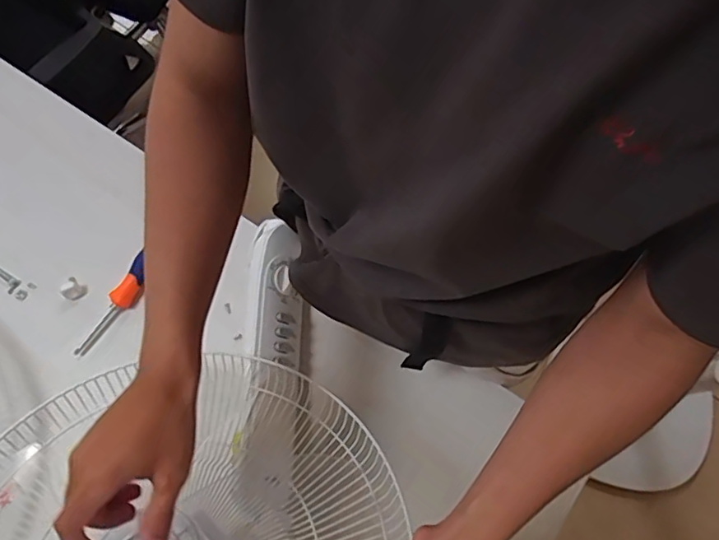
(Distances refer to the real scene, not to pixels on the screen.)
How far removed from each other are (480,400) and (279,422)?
0.27m

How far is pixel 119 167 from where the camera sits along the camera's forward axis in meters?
0.86

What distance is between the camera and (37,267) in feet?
2.56

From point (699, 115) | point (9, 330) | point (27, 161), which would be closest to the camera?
point (699, 115)

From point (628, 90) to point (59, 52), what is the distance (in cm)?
96.6

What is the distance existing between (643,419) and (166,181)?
15.53 inches

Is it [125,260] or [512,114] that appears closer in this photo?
[512,114]

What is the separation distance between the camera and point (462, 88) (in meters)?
0.28

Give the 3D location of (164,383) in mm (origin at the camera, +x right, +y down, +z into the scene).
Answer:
(-151, 88, 442)

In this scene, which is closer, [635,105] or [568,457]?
[635,105]

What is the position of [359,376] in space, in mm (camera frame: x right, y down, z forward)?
(1, 133, 711)

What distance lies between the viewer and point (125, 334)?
0.74 m

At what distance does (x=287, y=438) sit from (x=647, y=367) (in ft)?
1.22

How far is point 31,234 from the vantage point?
0.80 metres

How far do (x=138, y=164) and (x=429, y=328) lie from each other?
1.887ft

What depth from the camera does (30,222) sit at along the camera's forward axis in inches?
31.85

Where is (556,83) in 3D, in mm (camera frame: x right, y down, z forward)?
(87, -82, 250)

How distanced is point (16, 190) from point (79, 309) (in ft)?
0.74

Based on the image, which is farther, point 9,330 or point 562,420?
point 9,330

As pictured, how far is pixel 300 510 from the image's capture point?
56.4 centimetres

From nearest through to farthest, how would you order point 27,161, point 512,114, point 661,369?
point 512,114, point 661,369, point 27,161

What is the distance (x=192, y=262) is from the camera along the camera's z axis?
44.9 cm

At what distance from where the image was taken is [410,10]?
27.5 centimetres
